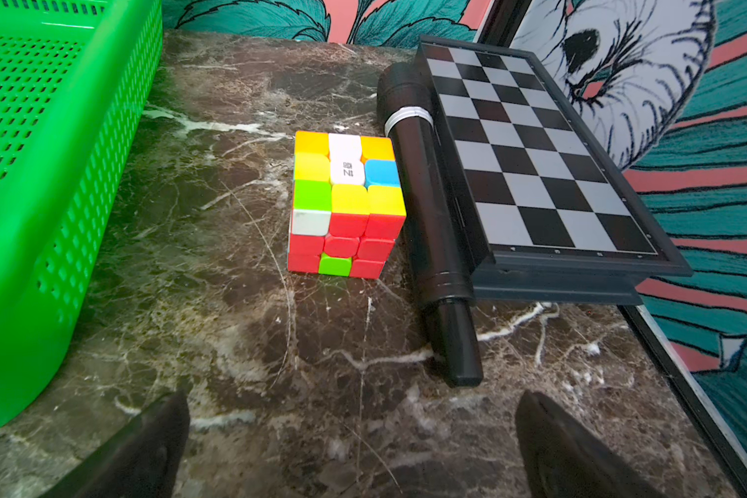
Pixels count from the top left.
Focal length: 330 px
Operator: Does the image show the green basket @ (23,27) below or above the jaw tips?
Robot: above
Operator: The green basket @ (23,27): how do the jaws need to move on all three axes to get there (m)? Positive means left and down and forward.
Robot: (0.283, -0.098, 0.258)
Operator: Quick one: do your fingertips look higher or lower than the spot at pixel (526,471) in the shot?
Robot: higher
